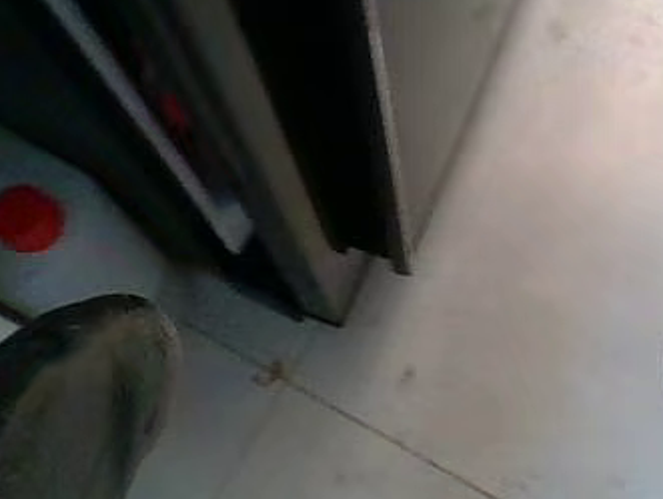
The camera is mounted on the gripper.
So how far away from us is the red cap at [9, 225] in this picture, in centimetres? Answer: About 50.6 centimetres.
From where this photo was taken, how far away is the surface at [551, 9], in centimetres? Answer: About 75.5 centimetres.
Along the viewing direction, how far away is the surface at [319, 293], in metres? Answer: About 0.547 metres.
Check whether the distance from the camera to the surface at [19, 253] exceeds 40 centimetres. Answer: Yes.
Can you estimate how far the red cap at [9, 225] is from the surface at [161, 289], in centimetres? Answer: About 15.8 centimetres.
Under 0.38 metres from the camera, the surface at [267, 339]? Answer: No.
